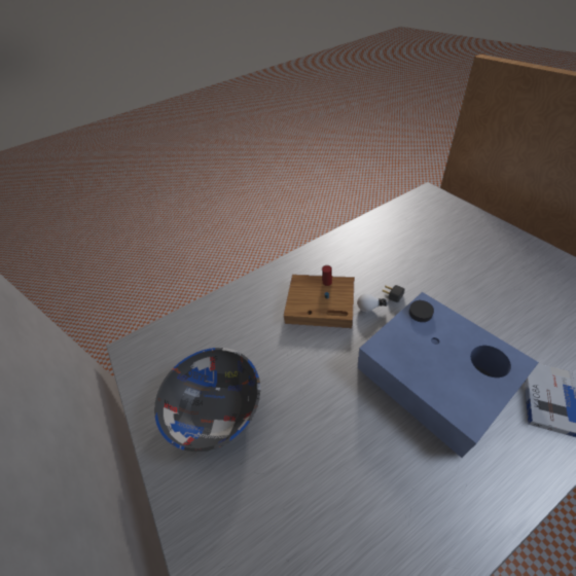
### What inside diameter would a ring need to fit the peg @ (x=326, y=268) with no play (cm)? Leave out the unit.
2.1

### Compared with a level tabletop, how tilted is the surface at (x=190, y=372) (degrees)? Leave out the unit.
53

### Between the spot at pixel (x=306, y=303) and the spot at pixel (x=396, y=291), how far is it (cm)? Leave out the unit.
18.0

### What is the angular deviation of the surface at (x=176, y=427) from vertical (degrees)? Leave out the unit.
39

